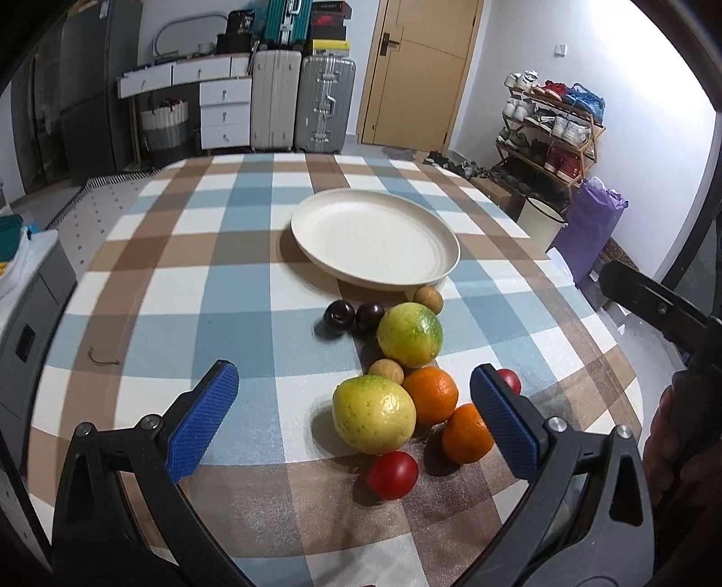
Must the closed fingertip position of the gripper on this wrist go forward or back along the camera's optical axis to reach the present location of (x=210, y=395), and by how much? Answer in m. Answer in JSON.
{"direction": "back", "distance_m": 0.047}

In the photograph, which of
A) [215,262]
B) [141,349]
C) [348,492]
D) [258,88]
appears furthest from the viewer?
[258,88]

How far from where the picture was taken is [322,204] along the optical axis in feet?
1.146

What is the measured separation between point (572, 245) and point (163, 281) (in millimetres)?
1587

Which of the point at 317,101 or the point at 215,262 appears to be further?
the point at 317,101

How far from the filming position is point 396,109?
2068 mm

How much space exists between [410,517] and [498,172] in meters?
1.948

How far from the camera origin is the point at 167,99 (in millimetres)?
1343

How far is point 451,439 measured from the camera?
0.145 m

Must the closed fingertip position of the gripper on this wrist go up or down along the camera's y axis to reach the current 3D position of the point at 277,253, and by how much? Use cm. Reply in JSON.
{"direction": "up", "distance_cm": 6.6}

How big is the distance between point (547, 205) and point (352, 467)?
1.632 metres

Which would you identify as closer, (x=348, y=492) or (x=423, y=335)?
(x=348, y=492)

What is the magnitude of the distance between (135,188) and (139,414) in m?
1.696

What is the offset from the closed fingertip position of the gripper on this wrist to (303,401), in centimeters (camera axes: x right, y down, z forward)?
(-3.4, 4.8, 4.9)

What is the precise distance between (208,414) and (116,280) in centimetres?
25.1

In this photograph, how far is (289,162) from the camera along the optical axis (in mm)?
502

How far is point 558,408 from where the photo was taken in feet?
0.628

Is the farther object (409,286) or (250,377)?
(409,286)

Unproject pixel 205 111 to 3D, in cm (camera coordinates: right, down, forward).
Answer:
(-94.3, -109.4, 134.5)

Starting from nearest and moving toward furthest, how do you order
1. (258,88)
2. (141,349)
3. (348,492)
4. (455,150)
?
(348,492) → (141,349) → (258,88) → (455,150)

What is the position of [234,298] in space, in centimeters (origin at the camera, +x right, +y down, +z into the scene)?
(-10.7, 1.4, 23.6)

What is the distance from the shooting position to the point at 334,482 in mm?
139

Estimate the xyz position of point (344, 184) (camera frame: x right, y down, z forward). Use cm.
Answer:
(-1.4, -17.0, 45.8)

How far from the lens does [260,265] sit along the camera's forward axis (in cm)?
27.4

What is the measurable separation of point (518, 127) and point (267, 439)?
2118mm

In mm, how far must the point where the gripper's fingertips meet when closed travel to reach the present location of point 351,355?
87

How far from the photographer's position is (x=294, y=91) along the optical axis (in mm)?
1418
